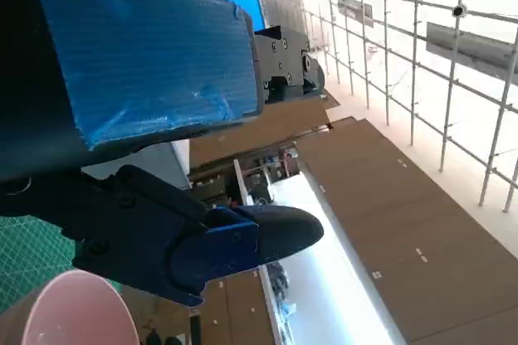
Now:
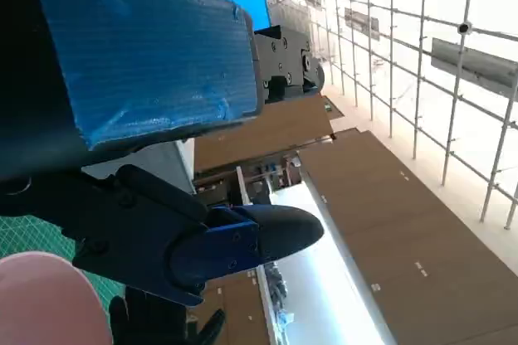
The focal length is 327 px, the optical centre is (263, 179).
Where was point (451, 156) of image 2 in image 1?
[448, 141]
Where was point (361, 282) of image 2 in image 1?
[362, 269]
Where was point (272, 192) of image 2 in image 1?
[271, 184]
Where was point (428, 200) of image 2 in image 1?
[427, 186]
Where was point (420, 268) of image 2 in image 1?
[420, 254]
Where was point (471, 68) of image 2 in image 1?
[467, 52]
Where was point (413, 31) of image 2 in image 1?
[407, 16]
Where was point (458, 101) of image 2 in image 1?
[454, 86]
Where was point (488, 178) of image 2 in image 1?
[486, 162]
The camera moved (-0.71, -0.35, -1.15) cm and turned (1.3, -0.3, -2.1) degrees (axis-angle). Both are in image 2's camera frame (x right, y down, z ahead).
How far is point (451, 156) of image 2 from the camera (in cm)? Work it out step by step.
In image 1: (448, 141)
Lens distortion: small
Corrected for the turn = (448, 141) rotated by (-1.3, 0.3, 2.1) degrees = (451, 155)
Parallax in y = 155 - 156 = -1 px, too small to triangulate
Depth by eye ≈ 334.0 cm
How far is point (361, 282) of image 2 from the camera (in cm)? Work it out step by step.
In image 1: (362, 269)
Lens distortion: small
Corrected for the turn = (362, 269) rotated by (-1.3, 0.3, 2.1) degrees = (361, 281)
Parallax in y = 281 - 282 = -1 px, too small to triangulate
Depth by eye ≈ 217.9 cm
